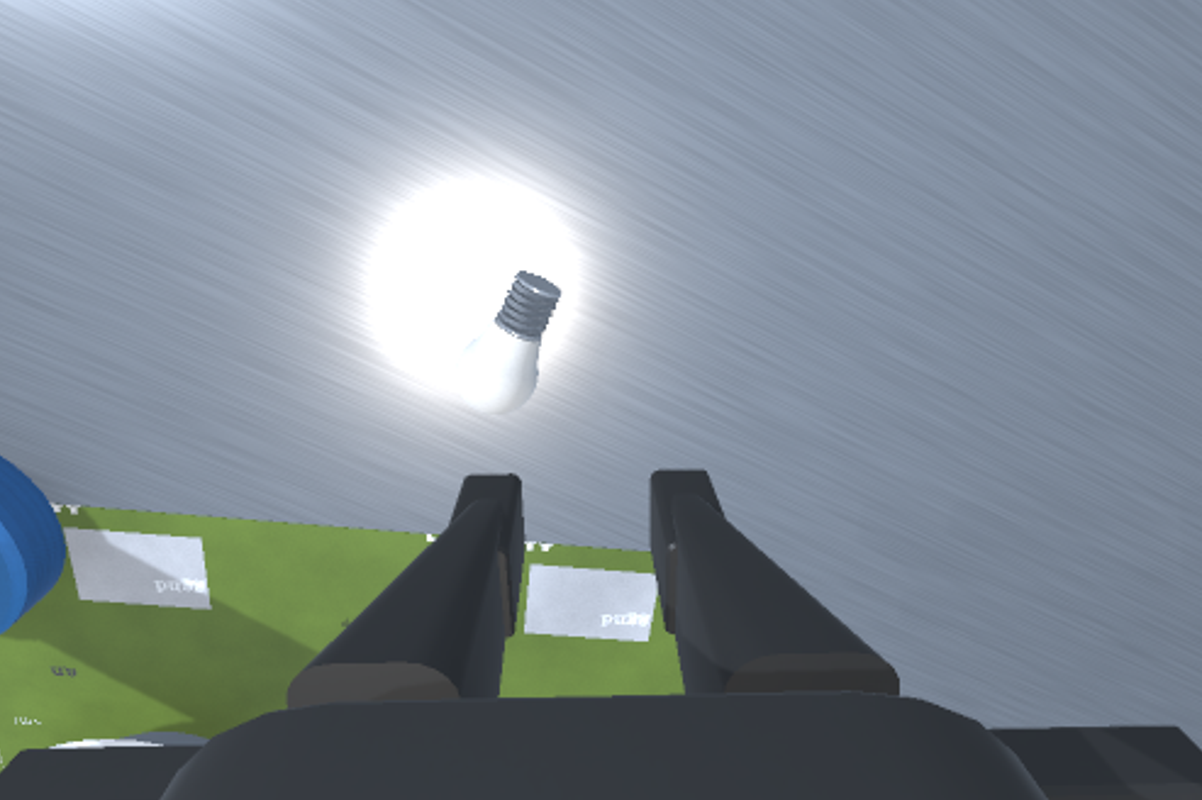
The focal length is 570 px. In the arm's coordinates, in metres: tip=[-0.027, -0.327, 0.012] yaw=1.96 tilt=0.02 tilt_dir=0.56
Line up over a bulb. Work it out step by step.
Bulb: at (508, 347)
Where the gripper would land: (579, 318)
Gap right in the image ~ -0.022 m
Gap up in the image ~ -0.002 m
Image right, in the arm's axes = (cos(yaw), sin(yaw)) = (cos(1.96), sin(1.96)) = (-0.379, 0.925)
Image up, in the arm's axes = (-sin(yaw), cos(yaw)) = (-0.925, -0.379)
Move = gap right * image right + gap up * image up = -0.022 * (-0.379, 0.925) + (-0.002) * (-0.925, -0.379) = (0.010, -0.020) m
Goal = tip + move = (-0.027, -0.327) + (0.010, -0.020) = (-0.017, -0.347) m
Distance to move = sqrt(0.010**2 + (-0.020)**2) = 0.022 m
Lined up already (within 0.02 m)? 0.022 >= 0.02, so no
